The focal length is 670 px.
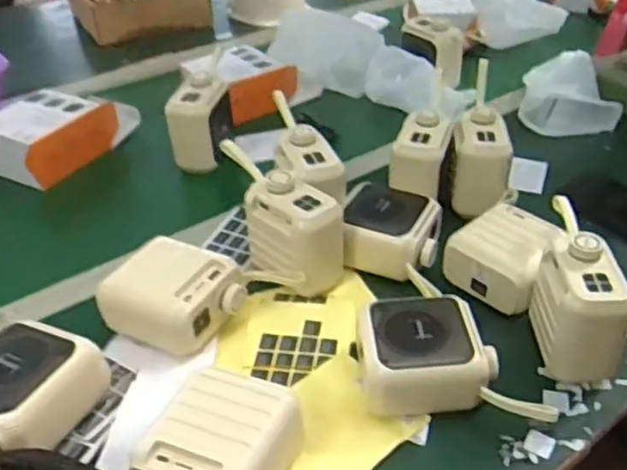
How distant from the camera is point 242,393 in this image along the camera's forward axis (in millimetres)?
463

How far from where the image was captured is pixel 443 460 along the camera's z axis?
0.472 meters

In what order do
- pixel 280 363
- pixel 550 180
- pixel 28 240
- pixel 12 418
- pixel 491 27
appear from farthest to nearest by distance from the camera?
pixel 491 27
pixel 28 240
pixel 550 180
pixel 280 363
pixel 12 418

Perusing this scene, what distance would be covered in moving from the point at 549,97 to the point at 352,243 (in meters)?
0.415

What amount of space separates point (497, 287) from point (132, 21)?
0.846m

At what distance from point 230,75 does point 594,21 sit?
73.0cm

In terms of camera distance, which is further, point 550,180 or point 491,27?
point 491,27

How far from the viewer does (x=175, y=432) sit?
1.446 feet

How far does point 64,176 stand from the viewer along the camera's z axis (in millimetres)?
827

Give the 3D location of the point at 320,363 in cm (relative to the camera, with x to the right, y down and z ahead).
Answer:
(0.6, 10.6, 54.8)

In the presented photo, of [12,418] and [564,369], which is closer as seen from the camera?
[12,418]

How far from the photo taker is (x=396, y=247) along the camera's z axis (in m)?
0.607

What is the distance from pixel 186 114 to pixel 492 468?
515 millimetres

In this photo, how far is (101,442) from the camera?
49.1 cm

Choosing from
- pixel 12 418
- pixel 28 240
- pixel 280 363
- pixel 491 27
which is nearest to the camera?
pixel 12 418

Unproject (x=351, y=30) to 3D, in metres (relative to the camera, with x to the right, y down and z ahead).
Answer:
(0.057, -0.300, 0.985)

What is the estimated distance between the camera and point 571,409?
19.77 inches

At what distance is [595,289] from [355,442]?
210 millimetres

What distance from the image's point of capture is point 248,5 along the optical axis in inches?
47.38

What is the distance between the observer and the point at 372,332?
19.76 inches

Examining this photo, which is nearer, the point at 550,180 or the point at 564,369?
the point at 564,369

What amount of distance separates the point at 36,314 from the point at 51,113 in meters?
0.295

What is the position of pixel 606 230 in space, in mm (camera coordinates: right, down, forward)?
(312, -5, 691)
